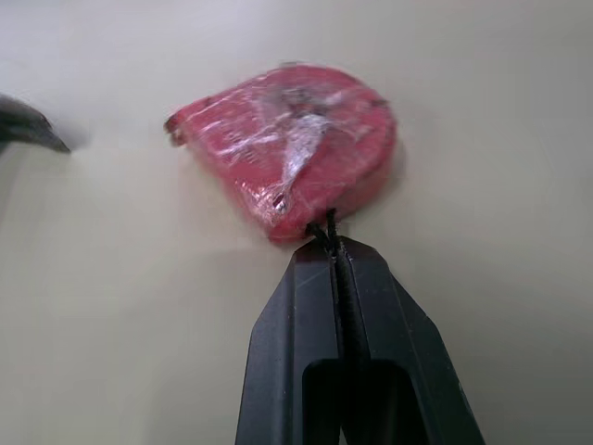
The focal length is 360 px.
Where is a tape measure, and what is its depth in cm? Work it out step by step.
Position in the image: (291, 143)
Opposite edges: (222, 183), (384, 99)
Apparent size = sqrt((384 - 222)**2 + (183 - 99)**2) = 182 px
Actual size ~ 5.5 cm
Depth = focal length * actual size / apparent size = 360 * 5.5 / 182 = 10.9 cm
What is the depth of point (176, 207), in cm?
10.6
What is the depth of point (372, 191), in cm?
10.1
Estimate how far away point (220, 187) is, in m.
0.11
